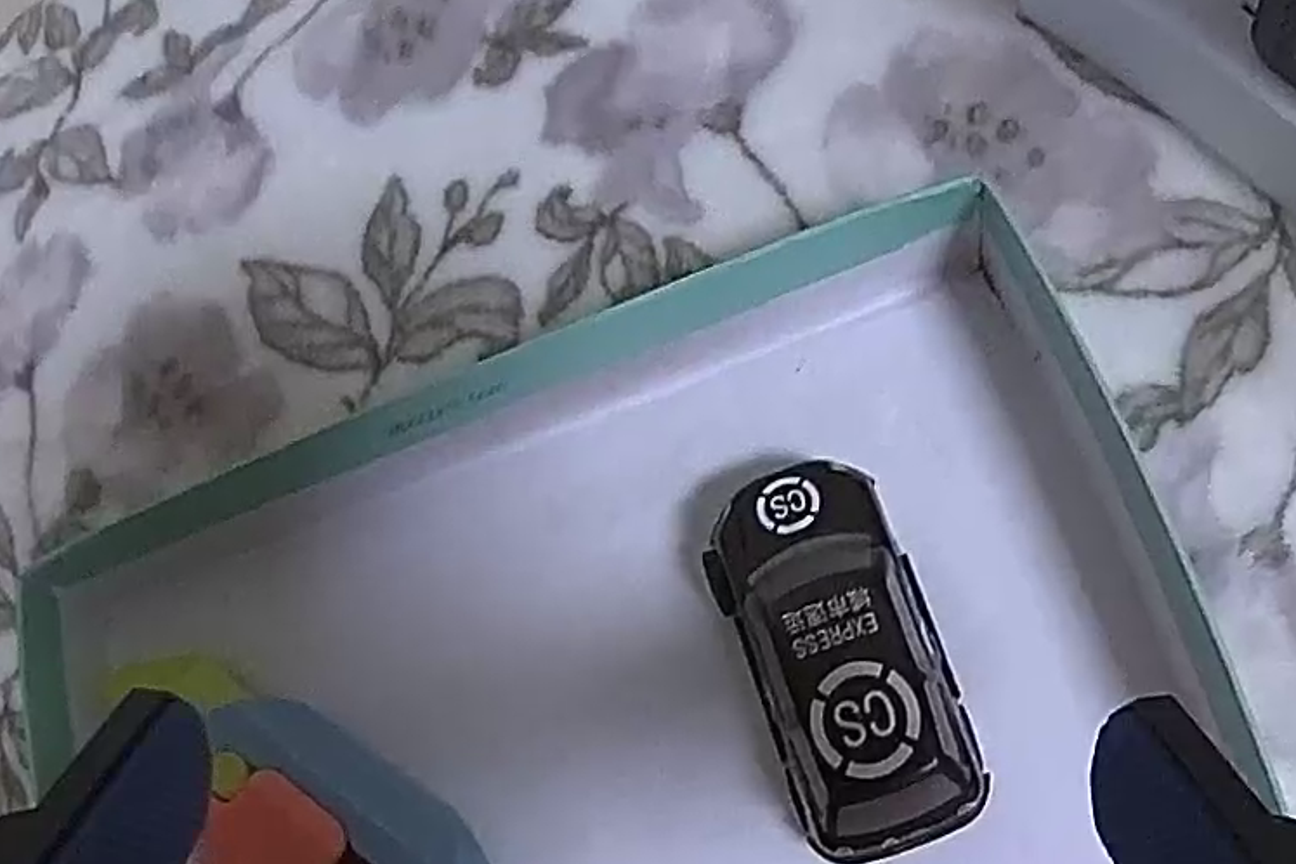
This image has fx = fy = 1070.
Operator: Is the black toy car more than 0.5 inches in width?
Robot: yes
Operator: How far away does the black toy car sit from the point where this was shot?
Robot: 7.2 inches
